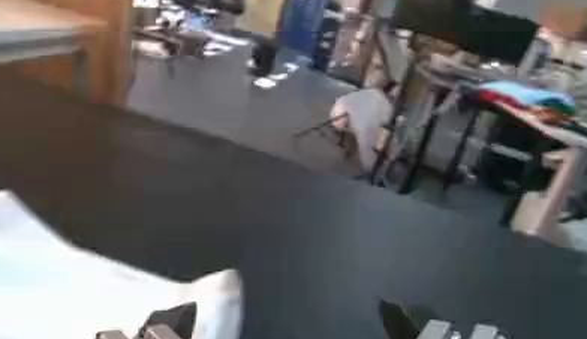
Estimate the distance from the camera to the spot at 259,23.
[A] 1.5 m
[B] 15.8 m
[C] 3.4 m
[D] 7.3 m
[D] 7.3 m
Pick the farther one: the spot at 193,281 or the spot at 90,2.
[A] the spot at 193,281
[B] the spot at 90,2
[B] the spot at 90,2
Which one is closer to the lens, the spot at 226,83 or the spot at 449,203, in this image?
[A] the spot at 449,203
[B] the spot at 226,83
[A] the spot at 449,203
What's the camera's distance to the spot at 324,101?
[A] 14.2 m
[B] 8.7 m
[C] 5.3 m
[C] 5.3 m
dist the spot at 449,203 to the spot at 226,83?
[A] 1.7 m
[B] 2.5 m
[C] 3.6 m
[B] 2.5 m
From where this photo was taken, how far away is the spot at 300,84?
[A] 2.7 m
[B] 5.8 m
[B] 5.8 m
